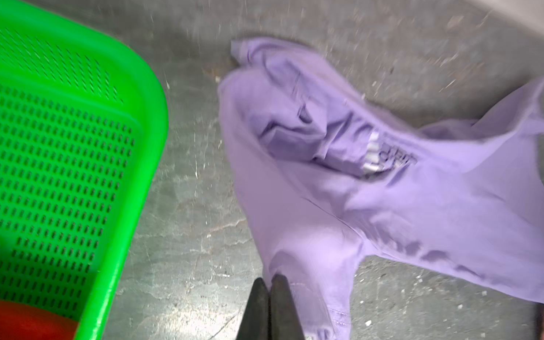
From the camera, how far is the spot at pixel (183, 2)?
29.2 cm
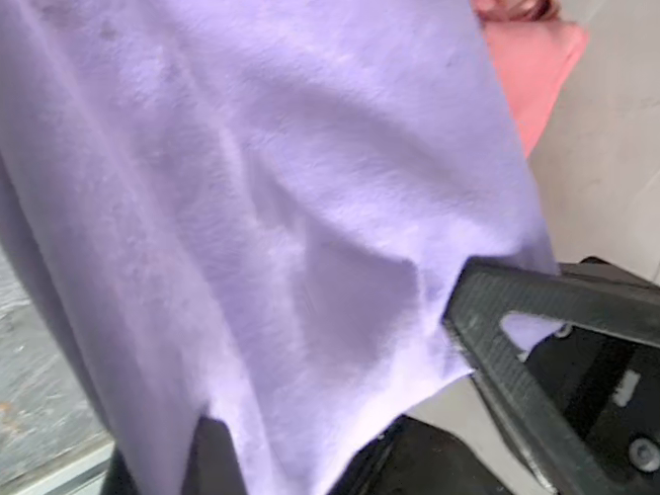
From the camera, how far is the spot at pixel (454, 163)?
18.6 cm
